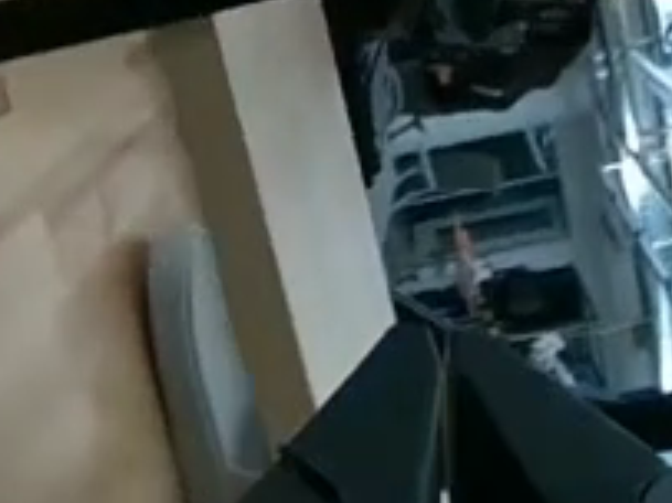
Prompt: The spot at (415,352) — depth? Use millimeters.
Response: 99mm

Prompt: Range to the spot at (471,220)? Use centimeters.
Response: 423.9cm

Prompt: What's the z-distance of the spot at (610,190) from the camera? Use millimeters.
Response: 4157mm

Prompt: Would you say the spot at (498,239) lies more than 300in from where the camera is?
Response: no

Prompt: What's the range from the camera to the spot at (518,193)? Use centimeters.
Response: 422.8cm

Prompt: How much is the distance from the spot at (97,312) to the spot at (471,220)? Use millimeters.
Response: 3882mm

